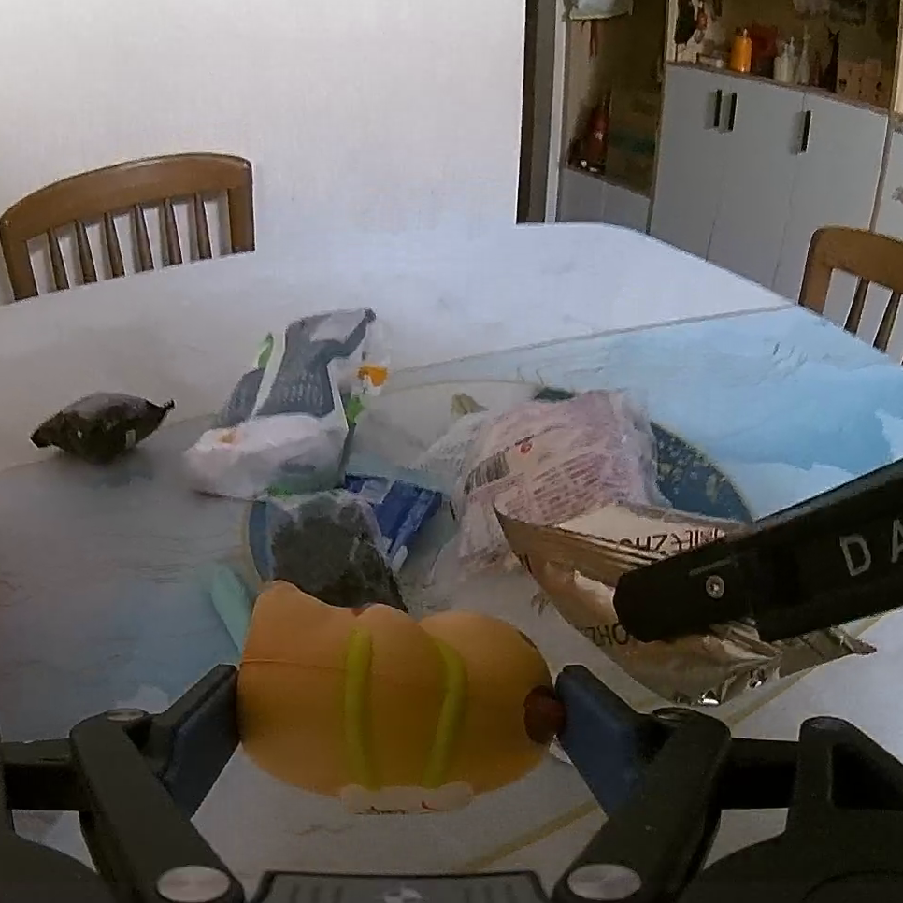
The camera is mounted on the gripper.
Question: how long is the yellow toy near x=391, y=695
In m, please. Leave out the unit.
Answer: 0.06

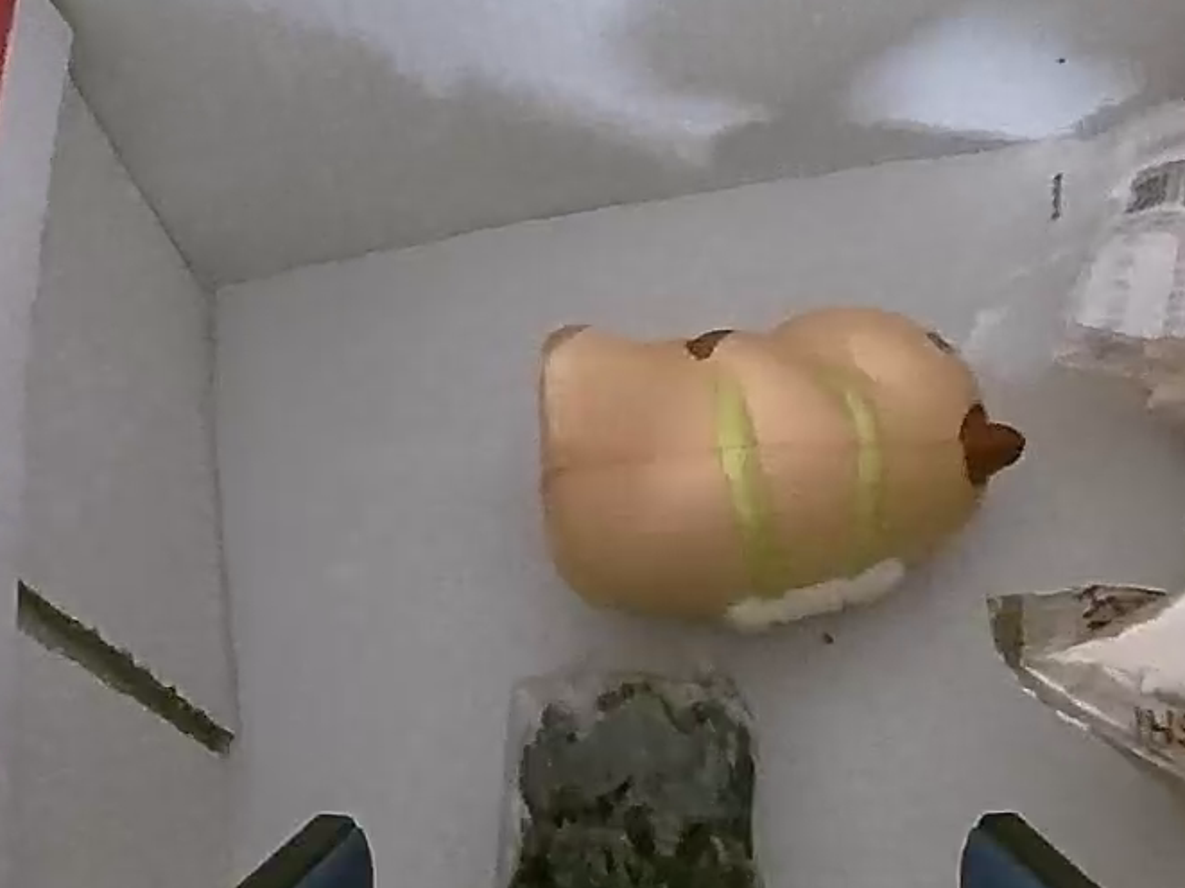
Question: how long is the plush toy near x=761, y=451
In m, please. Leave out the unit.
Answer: 0.08

